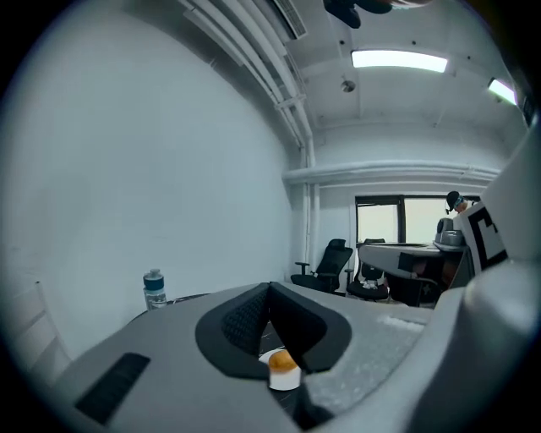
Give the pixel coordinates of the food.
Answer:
(281, 361)

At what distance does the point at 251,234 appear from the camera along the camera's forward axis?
138.6 centimetres

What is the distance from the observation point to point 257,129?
1.49 metres

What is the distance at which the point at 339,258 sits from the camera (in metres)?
1.70

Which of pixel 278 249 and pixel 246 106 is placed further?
pixel 278 249

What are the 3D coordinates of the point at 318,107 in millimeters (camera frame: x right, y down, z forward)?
(907, -2074, 1890)

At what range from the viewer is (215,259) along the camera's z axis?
0.96m

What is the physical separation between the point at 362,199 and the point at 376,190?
302mm

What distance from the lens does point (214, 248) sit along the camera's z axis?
0.96m

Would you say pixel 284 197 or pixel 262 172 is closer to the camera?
pixel 262 172

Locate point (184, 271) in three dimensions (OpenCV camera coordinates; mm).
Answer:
(-575, 362, 729)

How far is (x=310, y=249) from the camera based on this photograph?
2.07 metres

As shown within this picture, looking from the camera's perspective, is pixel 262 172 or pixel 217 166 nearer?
pixel 217 166

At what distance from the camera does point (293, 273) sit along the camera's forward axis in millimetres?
2303

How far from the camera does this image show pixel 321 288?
143.9 centimetres

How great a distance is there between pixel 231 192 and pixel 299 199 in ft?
5.30

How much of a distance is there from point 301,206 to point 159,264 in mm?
2261

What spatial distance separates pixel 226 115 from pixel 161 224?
1141 millimetres
